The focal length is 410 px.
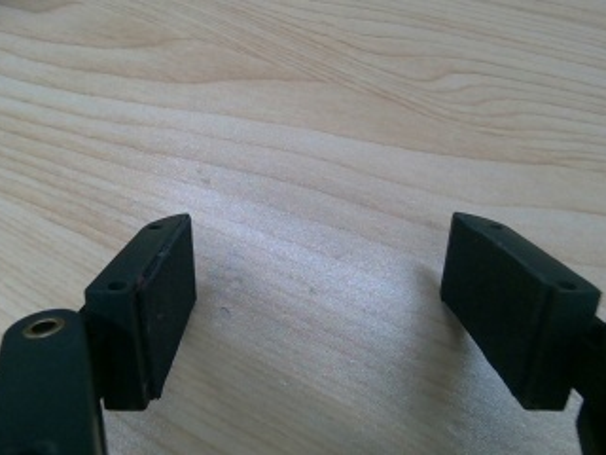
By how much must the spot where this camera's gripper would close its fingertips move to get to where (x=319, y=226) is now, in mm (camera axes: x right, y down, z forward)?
(0, -7, 3)

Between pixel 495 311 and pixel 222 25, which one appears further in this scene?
pixel 222 25

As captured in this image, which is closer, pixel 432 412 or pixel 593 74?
pixel 432 412

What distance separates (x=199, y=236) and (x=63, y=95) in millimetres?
76

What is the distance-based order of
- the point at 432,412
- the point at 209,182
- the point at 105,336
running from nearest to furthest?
the point at 105,336 → the point at 432,412 → the point at 209,182

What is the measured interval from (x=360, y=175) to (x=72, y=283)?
0.085 metres

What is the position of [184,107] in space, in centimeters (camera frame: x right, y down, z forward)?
(-4.0, -4.0, 13.6)

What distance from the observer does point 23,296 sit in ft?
0.338

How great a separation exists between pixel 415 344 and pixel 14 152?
13.1cm

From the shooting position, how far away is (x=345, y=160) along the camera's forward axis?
0.127 m

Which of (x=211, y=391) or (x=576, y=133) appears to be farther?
(x=576, y=133)

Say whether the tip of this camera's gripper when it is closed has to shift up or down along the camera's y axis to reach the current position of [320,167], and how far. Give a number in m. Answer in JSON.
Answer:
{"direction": "up", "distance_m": 0.024}

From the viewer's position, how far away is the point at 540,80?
14.5 cm

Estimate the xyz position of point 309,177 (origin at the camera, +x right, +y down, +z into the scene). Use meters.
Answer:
(0.002, -0.015, 0.123)

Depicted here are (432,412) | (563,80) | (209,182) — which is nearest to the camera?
(432,412)

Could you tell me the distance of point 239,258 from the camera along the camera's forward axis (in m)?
0.110

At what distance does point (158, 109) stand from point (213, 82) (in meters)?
0.021

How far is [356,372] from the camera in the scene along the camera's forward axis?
0.097 m

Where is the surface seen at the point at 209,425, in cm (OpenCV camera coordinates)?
(-2.1, 4.4, 9.0)

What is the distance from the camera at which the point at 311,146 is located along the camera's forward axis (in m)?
0.129

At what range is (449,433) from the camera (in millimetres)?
92

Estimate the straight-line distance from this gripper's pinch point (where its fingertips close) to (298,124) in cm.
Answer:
4.5

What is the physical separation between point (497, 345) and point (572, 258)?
5.7cm

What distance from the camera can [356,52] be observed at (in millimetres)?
150

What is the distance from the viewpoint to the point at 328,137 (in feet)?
0.429

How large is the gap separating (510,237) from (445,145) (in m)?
0.061

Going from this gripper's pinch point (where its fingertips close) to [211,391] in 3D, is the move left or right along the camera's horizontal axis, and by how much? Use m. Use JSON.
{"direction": "left", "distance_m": 0.025}
